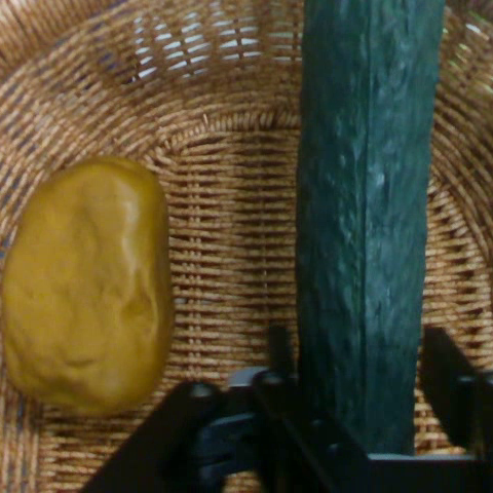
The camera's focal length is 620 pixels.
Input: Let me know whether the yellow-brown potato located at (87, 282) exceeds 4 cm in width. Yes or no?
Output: Yes
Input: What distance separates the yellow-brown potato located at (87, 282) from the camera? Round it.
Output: About 21 cm from the camera.
